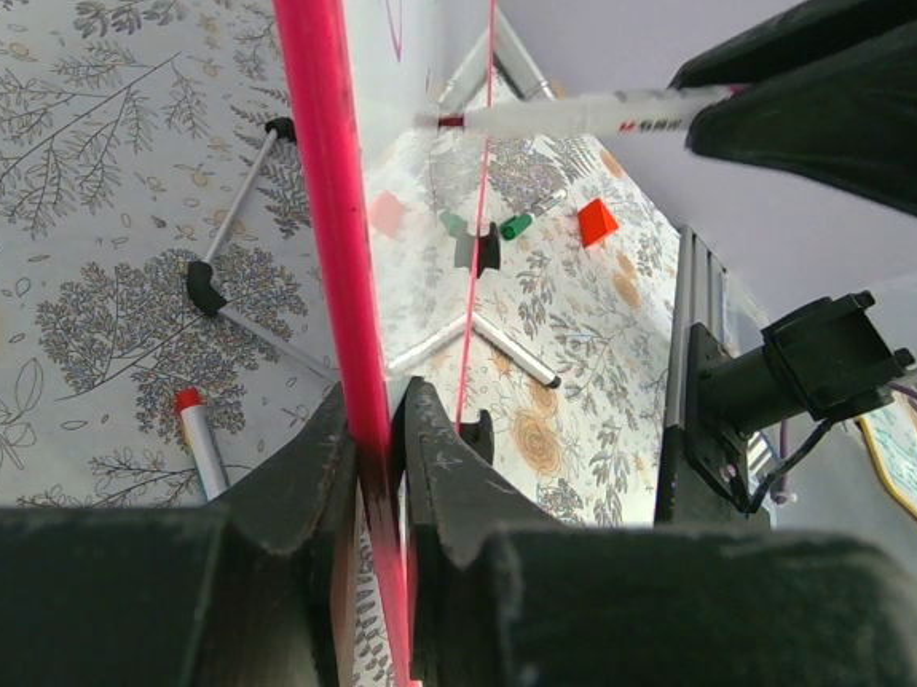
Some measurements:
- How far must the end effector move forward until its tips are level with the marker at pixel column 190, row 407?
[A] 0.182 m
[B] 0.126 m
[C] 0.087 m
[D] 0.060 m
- [D]
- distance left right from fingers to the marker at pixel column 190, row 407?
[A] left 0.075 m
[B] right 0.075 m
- [A]
